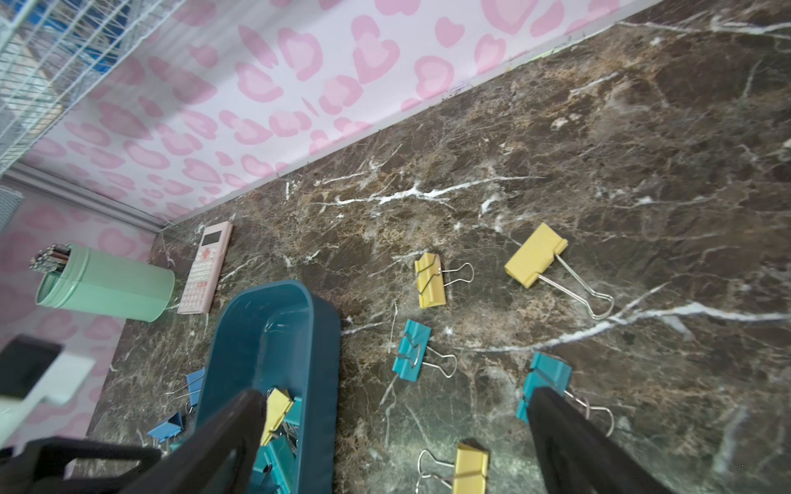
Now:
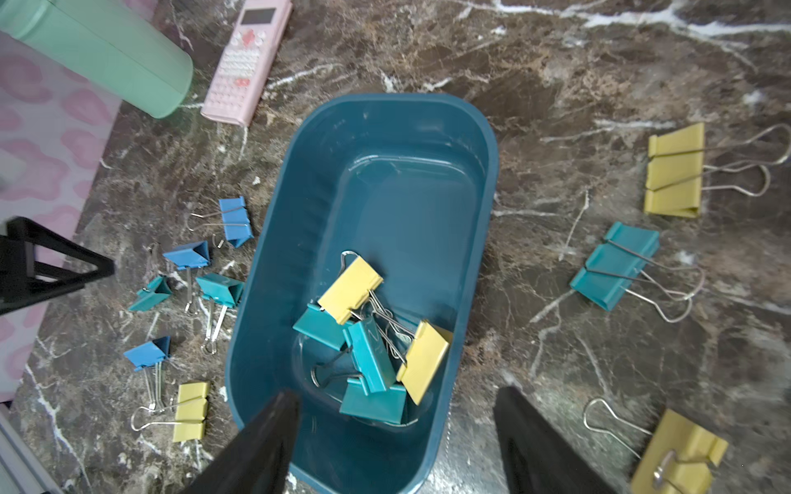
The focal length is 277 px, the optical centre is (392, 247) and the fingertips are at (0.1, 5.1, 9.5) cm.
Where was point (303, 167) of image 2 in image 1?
[229, 338]
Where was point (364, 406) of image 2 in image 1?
out of view
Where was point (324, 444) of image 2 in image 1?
out of view
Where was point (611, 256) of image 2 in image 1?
[407, 343]
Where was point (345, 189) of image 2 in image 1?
[266, 341]
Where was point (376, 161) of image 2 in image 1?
[285, 314]
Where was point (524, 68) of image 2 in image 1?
[355, 234]
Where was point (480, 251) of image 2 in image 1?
[326, 368]
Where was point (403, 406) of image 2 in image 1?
out of view
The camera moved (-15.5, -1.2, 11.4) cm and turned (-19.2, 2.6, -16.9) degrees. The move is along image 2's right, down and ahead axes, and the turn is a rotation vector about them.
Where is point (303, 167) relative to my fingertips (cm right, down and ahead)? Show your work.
In image 1: (229, 338)
Lens distortion: small
Corrected for the turn = (229, 338) rotated by (19.2, -2.6, 16.9) degrees = (210, 192)
Disparity in x = 210 - 303 = -93 px
Pixels from centre = 210 - 392 = -182 px
Depth = (focal length × move right - pixels from centre × move ahead) / disparity = (277 × (-15.5) - (-182) × 11.4) / (-93) = (-4293.5 - (-2074.8)) / (-93) = -2218.7 / (-93) = 23.9 cm
Right of the camera ≈ -7.7 cm
Down from the camera ≈ -6.5 cm
From the fingertips = (right, down, depth) - fingertips = (-7.7, -6.5, 23.9) - (0.1, 5.1, 9.5) = (-7.8, -11.6, 14.4) cm
If I closed now, would that point be between the fingertips? no
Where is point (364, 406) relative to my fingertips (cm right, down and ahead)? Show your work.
In image 1: out of view, so can't triangulate
Depth by eye ≈ 21.5 cm
Right of the camera ≈ -2.2 cm
Down from the camera ≈ 11.5 cm
From the fingertips = (right, down, depth) - fingertips = (-2.2, 11.5, 21.5) - (0.1, 5.1, 9.5) = (-2.3, 6.4, 12.0) cm
If I closed now, would that point be between the fingertips? no
